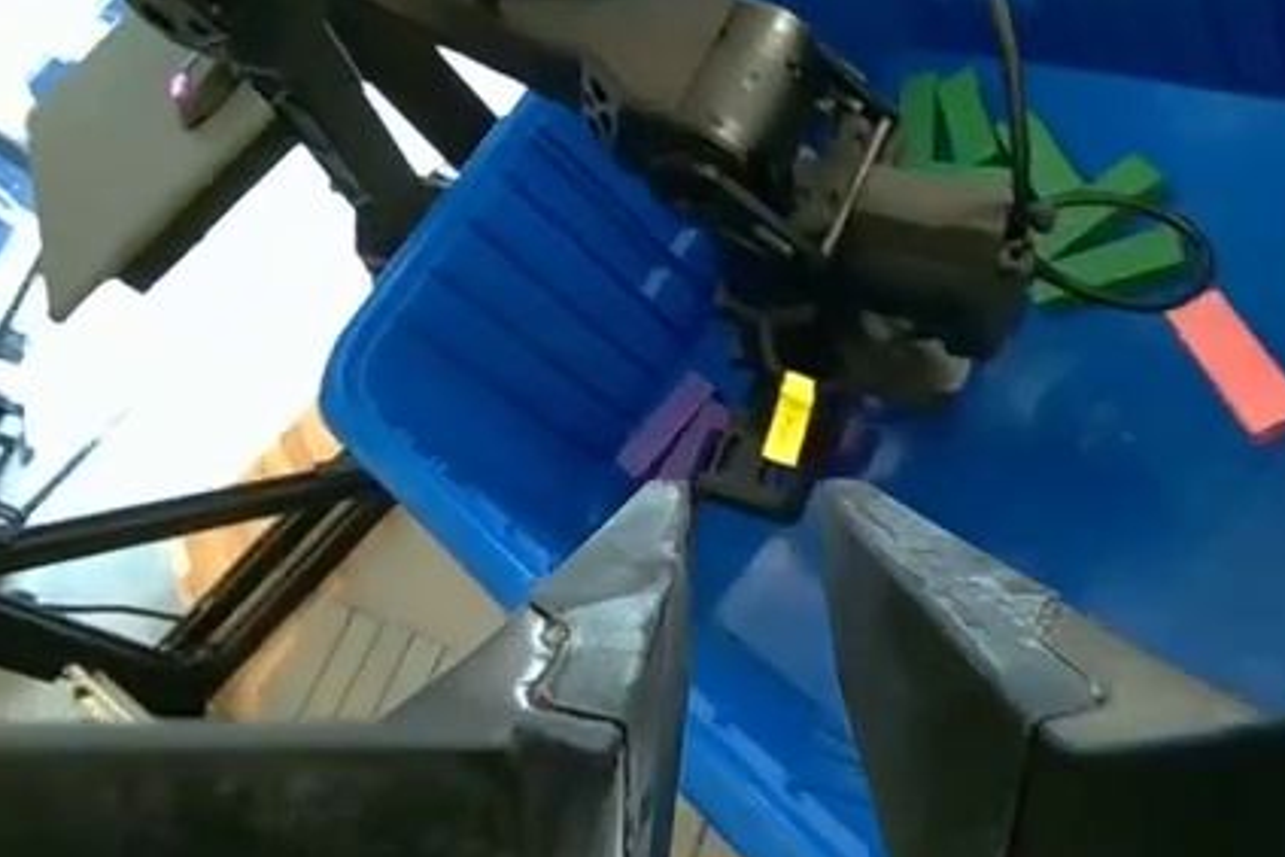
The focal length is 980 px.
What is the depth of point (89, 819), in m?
0.04
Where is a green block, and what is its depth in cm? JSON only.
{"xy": [1131, 259], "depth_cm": 49.4}
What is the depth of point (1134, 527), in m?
0.44
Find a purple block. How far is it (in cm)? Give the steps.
Location: (694, 390)
Opposite edges: (625, 472), (702, 378)
Span in pixels = √((702 - 625)² + (472 - 378)²) = 122 px
True span ≈ 7.4 cm
Distance from the camera = focal length × true span / span in pixels = 980 × 7.4 / 122 = 59.4 cm
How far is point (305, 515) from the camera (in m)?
0.75
